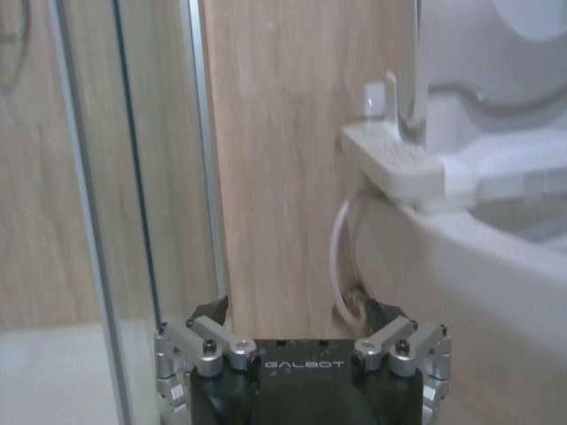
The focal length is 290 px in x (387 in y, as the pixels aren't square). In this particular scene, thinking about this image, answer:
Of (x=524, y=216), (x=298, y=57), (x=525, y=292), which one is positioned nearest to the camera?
(x=525, y=292)

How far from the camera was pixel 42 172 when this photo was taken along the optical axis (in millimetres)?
793

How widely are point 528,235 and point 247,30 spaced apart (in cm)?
72.1

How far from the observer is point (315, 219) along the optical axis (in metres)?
0.840

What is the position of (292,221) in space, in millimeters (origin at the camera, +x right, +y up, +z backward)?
(18, -10, -849)

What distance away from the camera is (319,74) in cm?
79.3

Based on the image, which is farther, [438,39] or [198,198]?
[198,198]

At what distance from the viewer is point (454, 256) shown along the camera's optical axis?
35.7 cm

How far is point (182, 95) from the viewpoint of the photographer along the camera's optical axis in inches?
29.89

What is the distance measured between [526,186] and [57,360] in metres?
1.125

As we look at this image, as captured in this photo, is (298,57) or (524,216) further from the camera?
(298,57)

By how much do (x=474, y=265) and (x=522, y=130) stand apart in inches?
11.87

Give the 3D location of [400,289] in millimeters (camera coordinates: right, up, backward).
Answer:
(189, -90, -475)

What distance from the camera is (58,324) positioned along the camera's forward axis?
0.866 meters

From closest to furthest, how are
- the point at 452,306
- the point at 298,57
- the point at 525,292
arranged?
the point at 525,292
the point at 452,306
the point at 298,57

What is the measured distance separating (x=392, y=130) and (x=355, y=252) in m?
0.222

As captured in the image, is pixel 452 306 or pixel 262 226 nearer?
pixel 452 306

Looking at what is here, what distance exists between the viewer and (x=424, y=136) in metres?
0.497

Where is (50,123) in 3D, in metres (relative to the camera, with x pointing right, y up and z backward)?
(-0.637, 0.191, -0.775)

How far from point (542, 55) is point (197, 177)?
0.780 m

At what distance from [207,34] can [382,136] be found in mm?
551

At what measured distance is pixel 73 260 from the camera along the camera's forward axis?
83.5 centimetres

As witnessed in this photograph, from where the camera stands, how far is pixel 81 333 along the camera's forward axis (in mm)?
854
